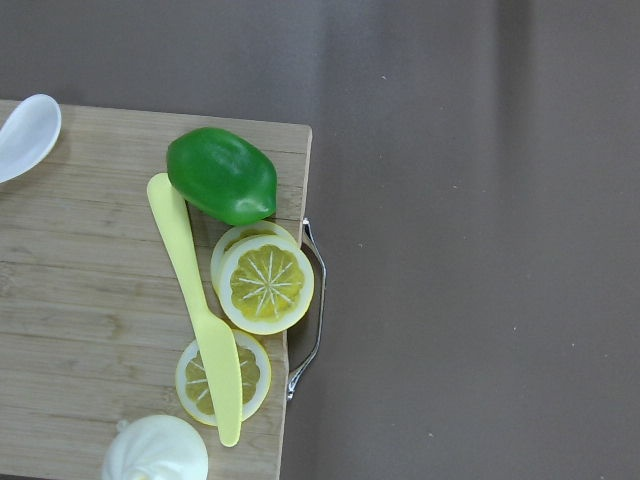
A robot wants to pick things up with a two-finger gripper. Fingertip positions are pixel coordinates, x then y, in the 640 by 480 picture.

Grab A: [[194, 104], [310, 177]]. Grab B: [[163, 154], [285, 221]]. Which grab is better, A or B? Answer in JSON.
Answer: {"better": "B", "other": "slips"}

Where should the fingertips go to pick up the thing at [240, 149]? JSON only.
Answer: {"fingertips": [[197, 228], [257, 135]]}

